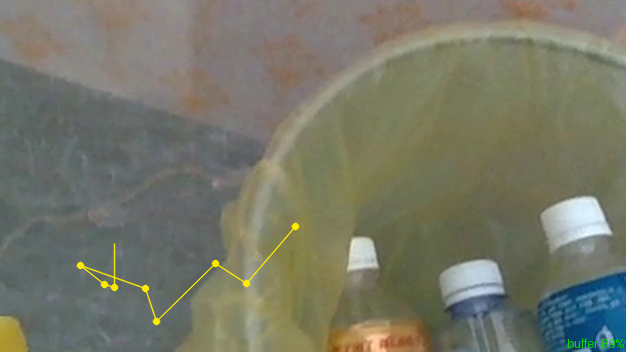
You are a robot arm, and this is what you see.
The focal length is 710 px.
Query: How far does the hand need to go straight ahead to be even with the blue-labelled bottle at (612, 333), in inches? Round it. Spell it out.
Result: six inches
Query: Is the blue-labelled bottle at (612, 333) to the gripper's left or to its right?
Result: right
